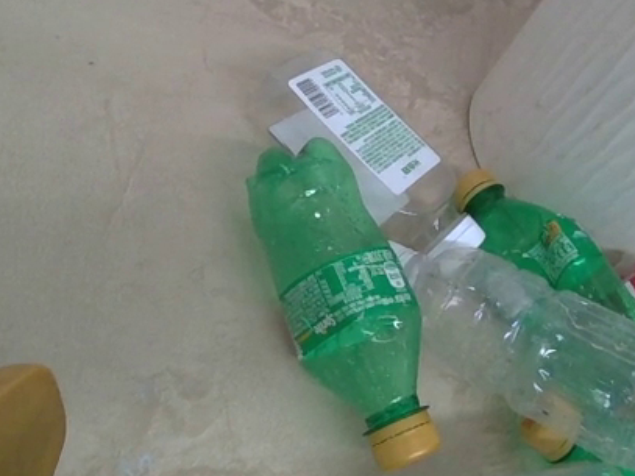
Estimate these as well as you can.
Which vertical direction in the image takes the gripper away from the yellow cap located at 409,440, down or up?
up

Would moving the gripper ahead by 7.1cm leave its fingertips short of the yellow cap located at 409,440?
yes

Considering only the vertical axis of the image, is the green bottle located at 347,297 down or up from the white label located at 333,91?
down

